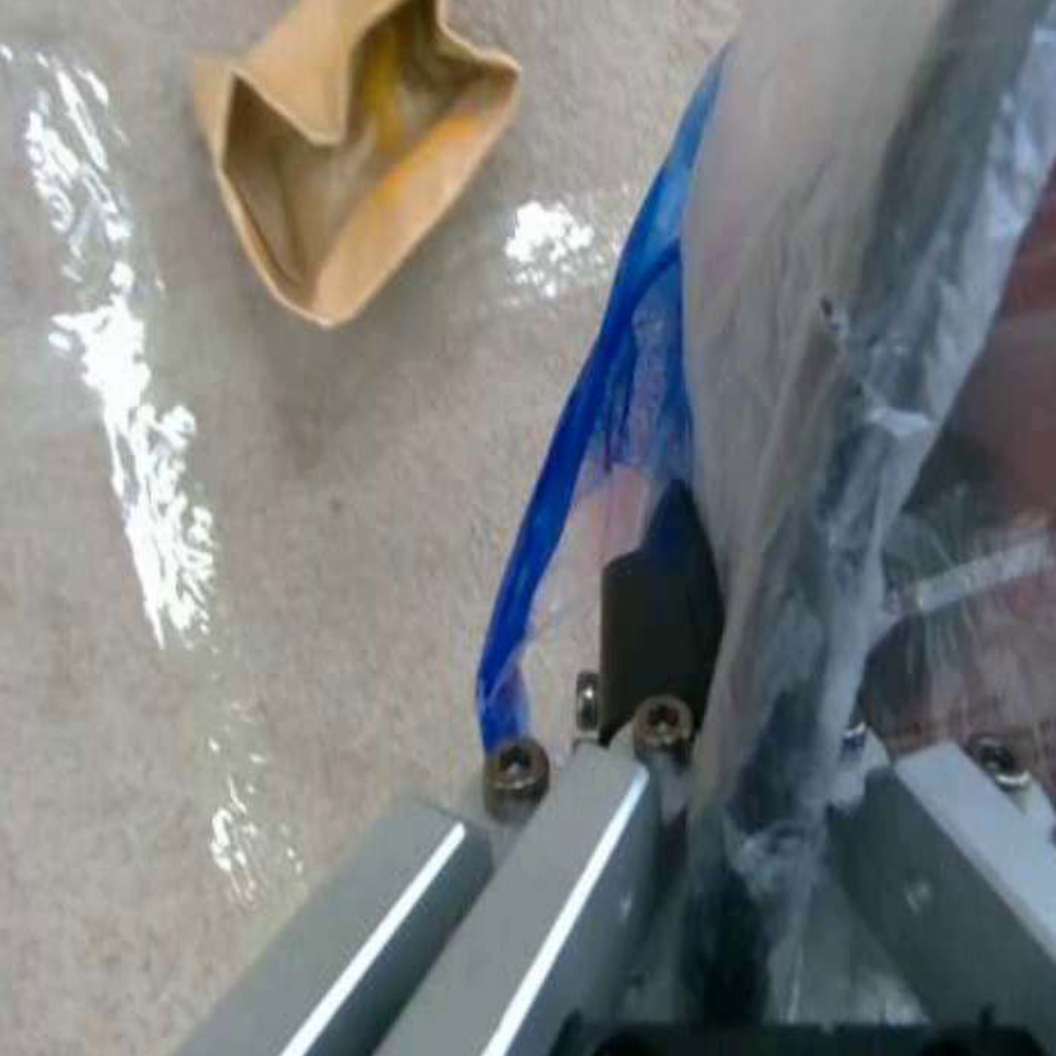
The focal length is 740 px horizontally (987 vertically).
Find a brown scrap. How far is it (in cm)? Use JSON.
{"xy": [342, 152], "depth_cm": 38.5}
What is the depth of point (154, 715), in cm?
39.3
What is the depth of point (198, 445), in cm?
39.2
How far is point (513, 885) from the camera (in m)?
0.075
